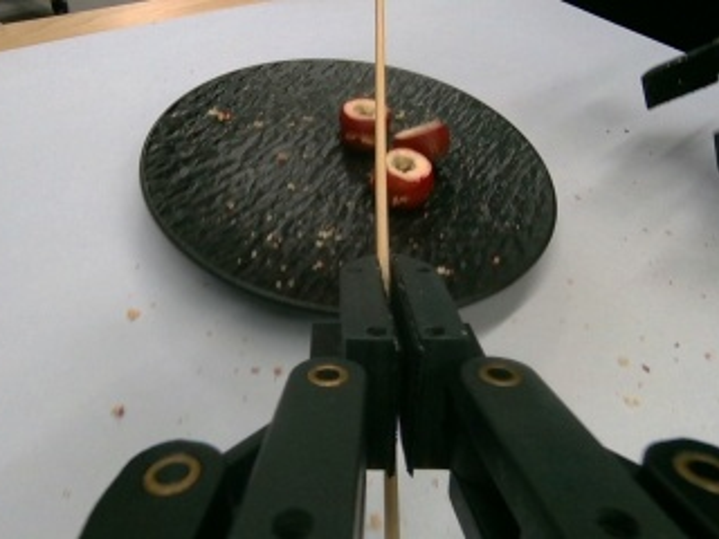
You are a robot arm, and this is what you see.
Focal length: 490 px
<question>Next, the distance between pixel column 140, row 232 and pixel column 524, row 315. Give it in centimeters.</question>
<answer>18.3</answer>
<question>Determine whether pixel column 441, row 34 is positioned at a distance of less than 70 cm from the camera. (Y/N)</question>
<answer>Y</answer>
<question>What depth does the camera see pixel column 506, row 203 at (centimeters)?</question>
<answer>25.2</answer>
